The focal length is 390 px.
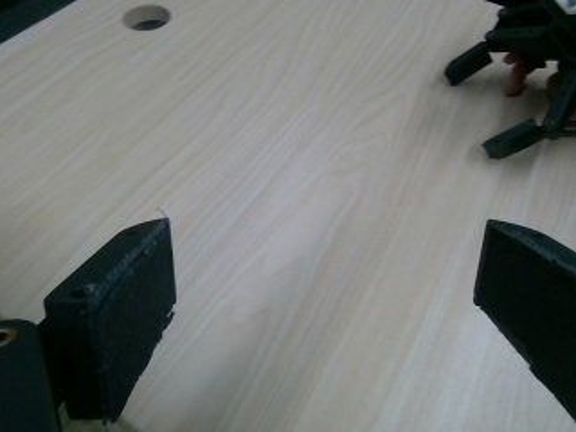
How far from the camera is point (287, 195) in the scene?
298 mm

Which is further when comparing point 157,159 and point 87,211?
point 157,159

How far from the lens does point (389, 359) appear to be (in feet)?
0.776

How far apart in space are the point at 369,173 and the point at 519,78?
0.605 feet

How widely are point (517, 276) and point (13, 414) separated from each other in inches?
3.56

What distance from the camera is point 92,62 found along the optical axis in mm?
372

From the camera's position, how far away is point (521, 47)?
32.6 centimetres

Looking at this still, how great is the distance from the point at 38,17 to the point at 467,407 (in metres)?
1.889

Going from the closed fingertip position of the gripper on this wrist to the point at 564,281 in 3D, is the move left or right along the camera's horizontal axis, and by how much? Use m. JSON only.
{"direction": "right", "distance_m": 0.040}

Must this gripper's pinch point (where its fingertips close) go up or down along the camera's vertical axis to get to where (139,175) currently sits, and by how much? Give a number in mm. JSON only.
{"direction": "up", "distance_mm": 39}

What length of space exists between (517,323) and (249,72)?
0.341 metres

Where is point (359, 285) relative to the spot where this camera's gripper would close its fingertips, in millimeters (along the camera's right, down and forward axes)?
(37, 39, 148)

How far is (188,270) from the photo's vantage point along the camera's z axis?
26.2cm

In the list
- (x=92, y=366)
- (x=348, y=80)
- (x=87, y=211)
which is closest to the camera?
(x=92, y=366)

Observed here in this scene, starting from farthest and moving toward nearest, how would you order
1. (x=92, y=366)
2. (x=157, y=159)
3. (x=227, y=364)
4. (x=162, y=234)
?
(x=157, y=159) > (x=227, y=364) > (x=162, y=234) > (x=92, y=366)

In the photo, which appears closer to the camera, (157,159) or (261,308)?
(261,308)

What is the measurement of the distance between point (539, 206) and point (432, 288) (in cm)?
12.1

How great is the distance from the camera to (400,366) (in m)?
0.235

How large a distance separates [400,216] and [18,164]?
0.296m

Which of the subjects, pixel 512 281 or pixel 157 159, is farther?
pixel 157 159

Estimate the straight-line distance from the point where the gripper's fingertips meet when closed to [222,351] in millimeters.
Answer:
151

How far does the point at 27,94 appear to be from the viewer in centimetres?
34.4

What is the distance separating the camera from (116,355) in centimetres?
6.9

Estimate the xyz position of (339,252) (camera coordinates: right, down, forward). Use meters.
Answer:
(0.036, 0.026, 0.273)

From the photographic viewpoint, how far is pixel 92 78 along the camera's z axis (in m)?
0.360

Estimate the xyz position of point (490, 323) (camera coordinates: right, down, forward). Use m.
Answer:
(0.131, 0.069, 0.250)

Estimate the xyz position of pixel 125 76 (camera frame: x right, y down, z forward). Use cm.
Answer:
(-15.1, -13.0, 36.3)
